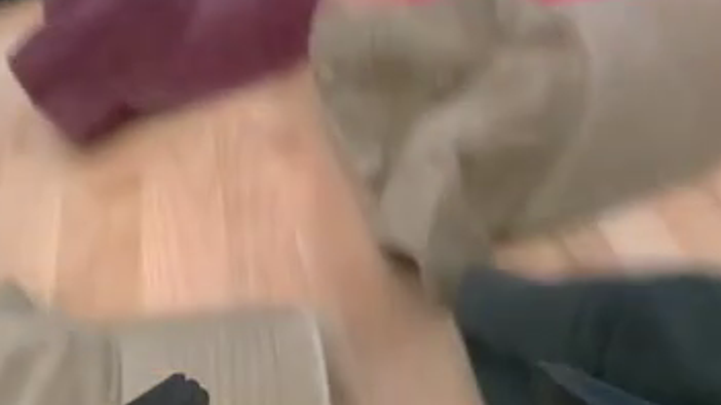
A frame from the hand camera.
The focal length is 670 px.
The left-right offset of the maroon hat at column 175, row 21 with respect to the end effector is 90 millimetres left.
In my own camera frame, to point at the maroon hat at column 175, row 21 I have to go up.
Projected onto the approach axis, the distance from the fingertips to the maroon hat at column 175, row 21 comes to 345 millimetres.
